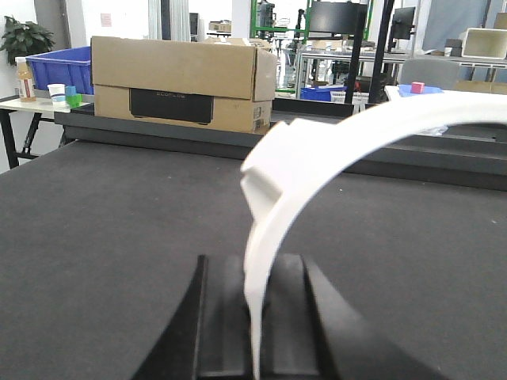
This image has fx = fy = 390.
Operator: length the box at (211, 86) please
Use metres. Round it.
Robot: 0.50 metres.
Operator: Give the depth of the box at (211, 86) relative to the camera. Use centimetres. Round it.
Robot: 100 centimetres.
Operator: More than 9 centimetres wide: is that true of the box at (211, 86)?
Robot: Yes.
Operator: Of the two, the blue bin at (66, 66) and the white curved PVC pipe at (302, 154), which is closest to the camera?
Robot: The white curved PVC pipe.
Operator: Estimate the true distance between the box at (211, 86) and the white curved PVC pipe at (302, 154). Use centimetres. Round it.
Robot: 94 centimetres.
